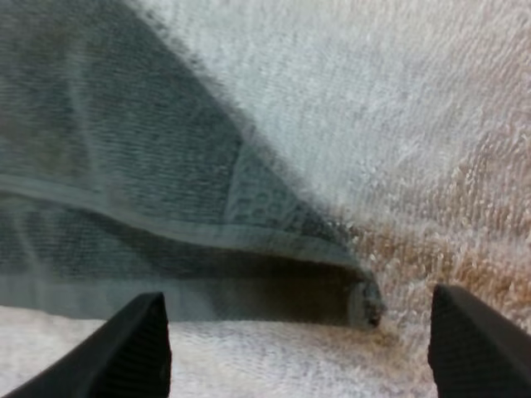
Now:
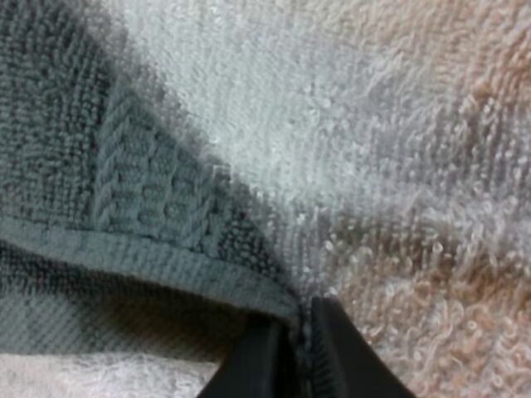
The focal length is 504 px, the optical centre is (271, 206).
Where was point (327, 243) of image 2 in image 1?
[371, 255]
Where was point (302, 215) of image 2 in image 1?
[356, 237]
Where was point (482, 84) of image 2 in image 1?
[464, 161]
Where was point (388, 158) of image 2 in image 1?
[410, 203]
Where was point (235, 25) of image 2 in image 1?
[320, 125]
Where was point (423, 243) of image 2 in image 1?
[432, 254]
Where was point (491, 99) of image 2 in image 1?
[470, 170]
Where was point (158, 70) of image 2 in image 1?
[271, 149]
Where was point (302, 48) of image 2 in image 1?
[359, 139]
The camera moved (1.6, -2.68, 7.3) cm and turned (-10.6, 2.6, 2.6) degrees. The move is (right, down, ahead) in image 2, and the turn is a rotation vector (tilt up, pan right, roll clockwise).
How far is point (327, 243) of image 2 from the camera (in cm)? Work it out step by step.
Match in image 1: (371, 255)
Lens distortion: small
Without the rotation = (371, 255) rotated by (10.6, -2.6, -2.6) degrees = (347, 157)
Disparity in y = 157 - 243 = -86 px
Pixels from centre = 157 - 206 = -49 px
Depth = (focal length × move down - pixels from centre × move ahead) / disparity = (504 × (-2.68) - (-49) × 7.3) / (-86) = (-1350.72 - (-357.7)) / (-86) = -993.02 / (-86) = 11.5 cm
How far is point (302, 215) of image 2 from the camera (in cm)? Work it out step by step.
Match in image 1: (356, 237)
Lens distortion: small
Without the rotation = (356, 237) rotated by (10.6, -2.6, -2.6) degrees = (332, 140)
Disparity in y = 140 - 215 = -75 px
Pixels from centre = 140 - 206 = -66 px
Depth = (focal length × move down - pixels from centre × move ahead) / disparity = (504 × (-2.68) - (-66) × 7.3) / (-75) = (-1350.72 - (-481.8)) / (-75) = -868.92 / (-75) = 11.6 cm
